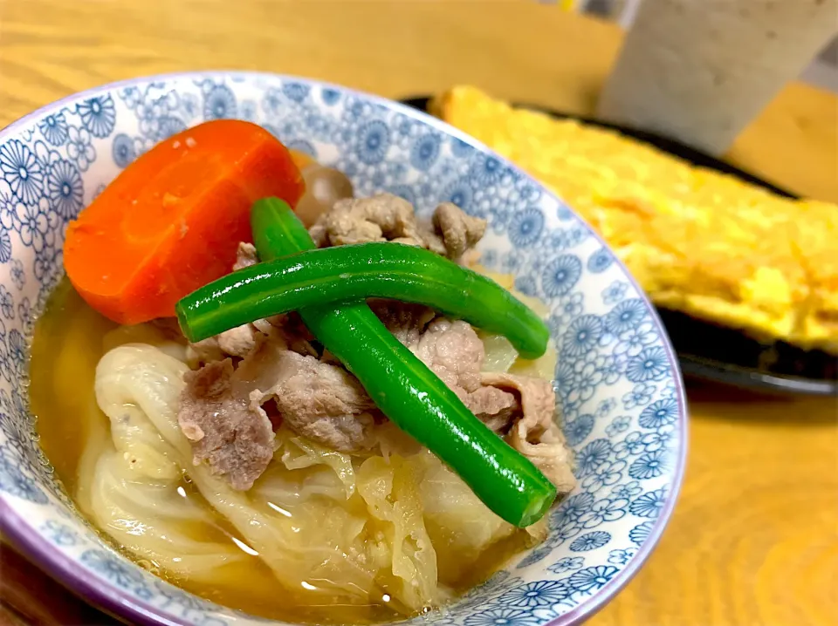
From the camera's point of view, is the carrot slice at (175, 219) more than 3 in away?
Yes

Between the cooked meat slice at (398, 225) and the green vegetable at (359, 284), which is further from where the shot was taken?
The cooked meat slice

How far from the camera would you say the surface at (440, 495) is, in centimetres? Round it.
Approx. 16 cm

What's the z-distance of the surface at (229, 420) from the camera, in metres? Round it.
Approx. 0.15 m

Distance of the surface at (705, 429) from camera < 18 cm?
No

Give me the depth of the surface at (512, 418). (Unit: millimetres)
Approx. 165 mm

